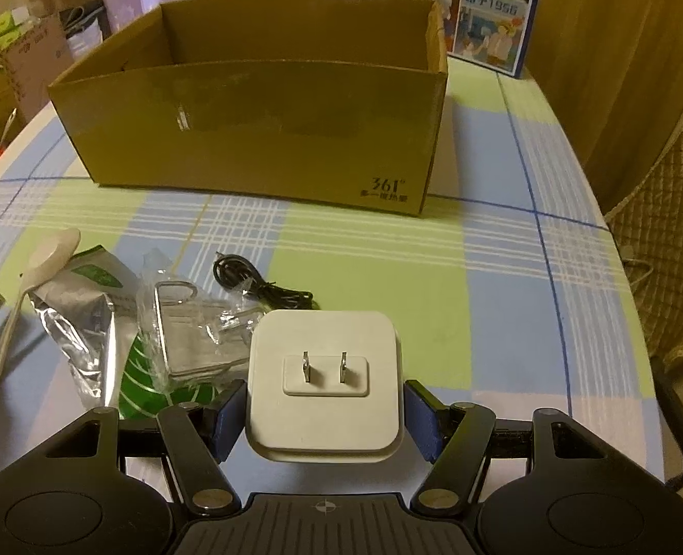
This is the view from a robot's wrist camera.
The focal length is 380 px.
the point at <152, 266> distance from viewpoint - 0.280 m.
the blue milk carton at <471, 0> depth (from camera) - 0.417 m.
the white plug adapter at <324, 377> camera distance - 0.121 m.
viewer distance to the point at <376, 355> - 0.124 m.
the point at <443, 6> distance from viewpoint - 0.444 m.
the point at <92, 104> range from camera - 0.249 m.
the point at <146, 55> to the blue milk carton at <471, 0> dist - 0.432 m.
